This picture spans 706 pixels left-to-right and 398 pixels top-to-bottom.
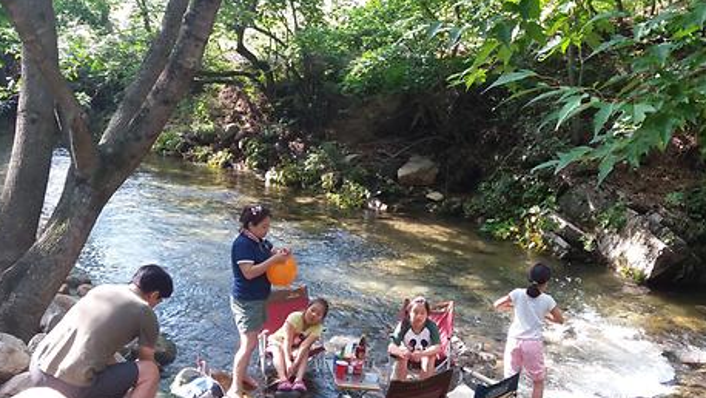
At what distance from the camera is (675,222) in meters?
12.1

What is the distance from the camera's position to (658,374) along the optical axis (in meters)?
7.77

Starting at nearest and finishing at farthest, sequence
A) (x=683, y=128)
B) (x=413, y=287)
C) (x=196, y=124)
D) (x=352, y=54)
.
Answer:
(x=683, y=128) < (x=413, y=287) < (x=352, y=54) < (x=196, y=124)

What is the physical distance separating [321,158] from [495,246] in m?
6.64

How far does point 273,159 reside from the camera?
21015 millimetres

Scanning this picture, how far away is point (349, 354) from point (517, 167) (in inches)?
421

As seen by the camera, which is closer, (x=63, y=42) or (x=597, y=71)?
(x=63, y=42)

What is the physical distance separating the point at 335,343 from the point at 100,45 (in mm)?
12110

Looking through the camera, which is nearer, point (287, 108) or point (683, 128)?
point (683, 128)

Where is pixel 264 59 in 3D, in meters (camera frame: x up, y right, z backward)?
(4.20, -2.65, -21.79)

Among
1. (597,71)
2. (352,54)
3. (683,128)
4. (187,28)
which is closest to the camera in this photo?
(683,128)

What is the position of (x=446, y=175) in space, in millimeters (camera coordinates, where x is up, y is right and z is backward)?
(602, 2385, -17886)

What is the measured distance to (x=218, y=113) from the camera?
24624 millimetres

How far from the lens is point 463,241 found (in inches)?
548

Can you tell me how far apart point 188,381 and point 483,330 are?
404 centimetres

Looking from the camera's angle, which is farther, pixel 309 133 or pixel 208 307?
pixel 309 133

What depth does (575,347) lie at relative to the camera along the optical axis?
8.42 m

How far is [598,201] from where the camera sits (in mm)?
13530

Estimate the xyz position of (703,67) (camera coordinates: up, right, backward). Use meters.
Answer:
(0.38, 1.02, -2.02)

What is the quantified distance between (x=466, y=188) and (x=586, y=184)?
12.6 ft

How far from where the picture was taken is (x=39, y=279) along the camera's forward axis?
644 centimetres

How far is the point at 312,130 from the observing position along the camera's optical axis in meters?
21.1

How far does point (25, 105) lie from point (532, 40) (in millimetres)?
6069
